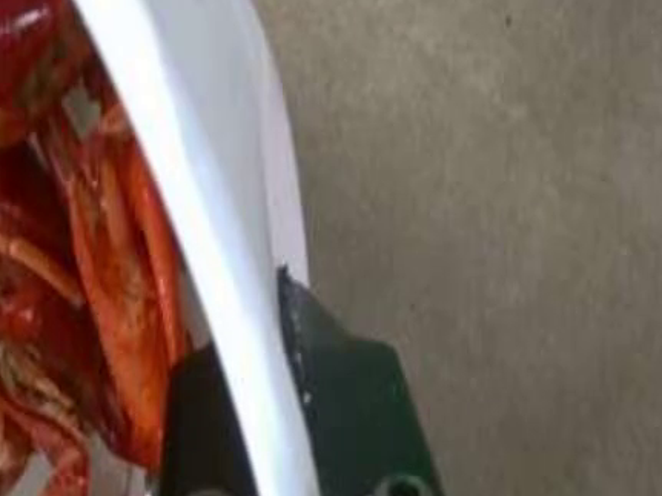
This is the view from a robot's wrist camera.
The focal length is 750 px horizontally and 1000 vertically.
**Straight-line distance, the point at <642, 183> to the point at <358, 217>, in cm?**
24.4 centimetres

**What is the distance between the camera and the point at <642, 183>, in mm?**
663 millimetres

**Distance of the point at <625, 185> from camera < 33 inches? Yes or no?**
yes

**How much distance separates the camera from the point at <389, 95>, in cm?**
72.8 centimetres

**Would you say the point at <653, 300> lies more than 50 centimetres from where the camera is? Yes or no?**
yes

